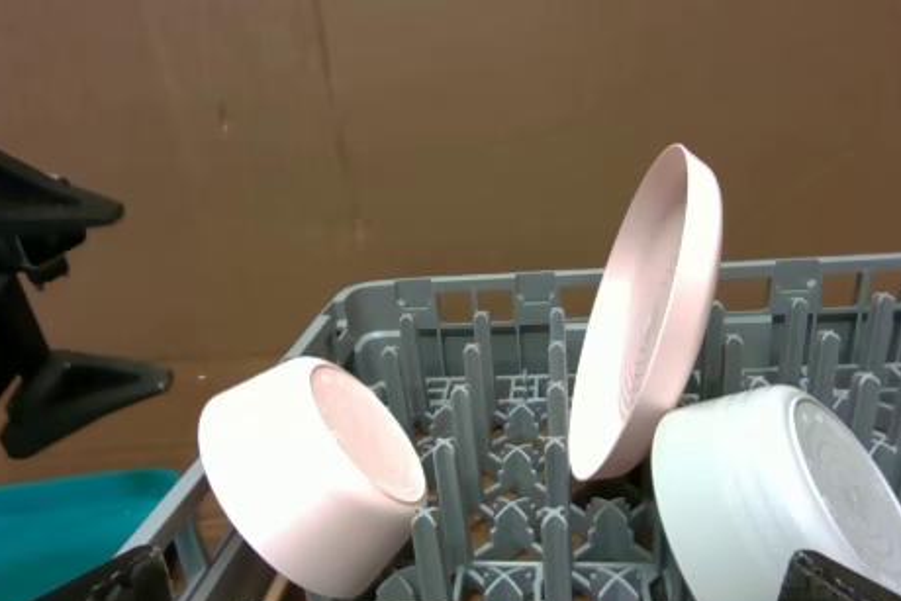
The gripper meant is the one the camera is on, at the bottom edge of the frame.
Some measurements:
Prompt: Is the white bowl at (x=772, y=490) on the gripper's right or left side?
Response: right

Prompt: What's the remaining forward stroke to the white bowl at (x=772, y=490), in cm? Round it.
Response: 10 cm

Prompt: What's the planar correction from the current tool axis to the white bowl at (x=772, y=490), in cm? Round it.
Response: right by 10 cm, then down by 5 cm

